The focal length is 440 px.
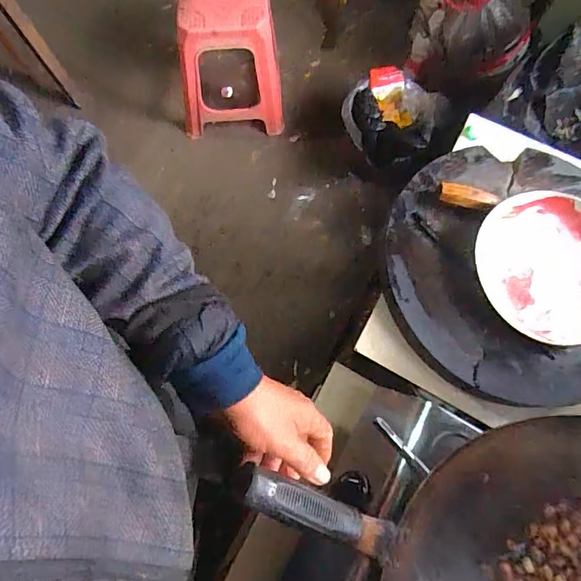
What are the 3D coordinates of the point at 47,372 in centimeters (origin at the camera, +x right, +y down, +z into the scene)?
(-15.4, 5.1, 27.5)

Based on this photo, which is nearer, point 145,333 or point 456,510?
point 145,333

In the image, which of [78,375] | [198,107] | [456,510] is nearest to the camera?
[78,375]

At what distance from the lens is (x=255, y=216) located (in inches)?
64.44

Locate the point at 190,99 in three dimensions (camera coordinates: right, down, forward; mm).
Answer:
(-359, -682, 1500)

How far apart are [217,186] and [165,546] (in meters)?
1.459

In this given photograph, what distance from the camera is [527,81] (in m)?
1.054

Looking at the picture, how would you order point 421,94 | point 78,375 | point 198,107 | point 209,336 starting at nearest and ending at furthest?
point 78,375 < point 209,336 < point 421,94 < point 198,107

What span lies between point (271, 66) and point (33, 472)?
1375mm

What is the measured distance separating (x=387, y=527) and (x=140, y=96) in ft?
5.319

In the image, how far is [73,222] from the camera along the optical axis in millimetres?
337

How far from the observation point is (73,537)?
9.70 inches

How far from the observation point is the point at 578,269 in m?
0.624

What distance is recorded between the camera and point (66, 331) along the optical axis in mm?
292

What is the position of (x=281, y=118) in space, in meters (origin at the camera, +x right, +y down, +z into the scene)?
(-0.034, -0.611, 1.514)

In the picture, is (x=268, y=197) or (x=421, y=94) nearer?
(x=421, y=94)

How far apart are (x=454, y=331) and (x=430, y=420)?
118 millimetres

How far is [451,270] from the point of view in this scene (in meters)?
0.609

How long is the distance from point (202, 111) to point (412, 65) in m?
0.762

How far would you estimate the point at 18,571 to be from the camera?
21.2 cm

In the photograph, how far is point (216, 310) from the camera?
0.386 metres

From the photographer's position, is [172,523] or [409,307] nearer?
[172,523]

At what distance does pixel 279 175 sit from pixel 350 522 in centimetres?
134.4
